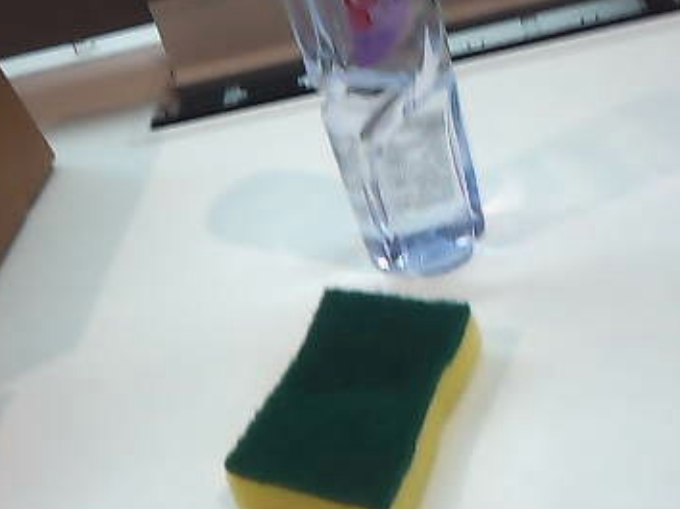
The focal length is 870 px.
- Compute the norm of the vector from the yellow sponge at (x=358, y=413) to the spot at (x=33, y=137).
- 36.0 cm.
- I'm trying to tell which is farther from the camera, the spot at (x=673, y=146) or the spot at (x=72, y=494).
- The spot at (x=673, y=146).
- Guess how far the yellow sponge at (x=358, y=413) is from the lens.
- 34.0 cm.
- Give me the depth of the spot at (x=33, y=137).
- 59.1 cm.
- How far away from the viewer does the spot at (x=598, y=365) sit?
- 36.0 cm.
